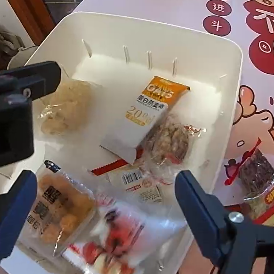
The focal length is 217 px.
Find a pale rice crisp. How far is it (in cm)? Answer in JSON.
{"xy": [62, 108], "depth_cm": 27.3}
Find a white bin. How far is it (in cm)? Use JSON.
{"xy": [229, 69], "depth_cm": 22.4}
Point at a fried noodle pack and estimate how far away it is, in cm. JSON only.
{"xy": [59, 211], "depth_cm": 19.8}
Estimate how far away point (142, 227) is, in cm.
16.1
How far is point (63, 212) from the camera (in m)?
0.197
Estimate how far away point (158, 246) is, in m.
0.157
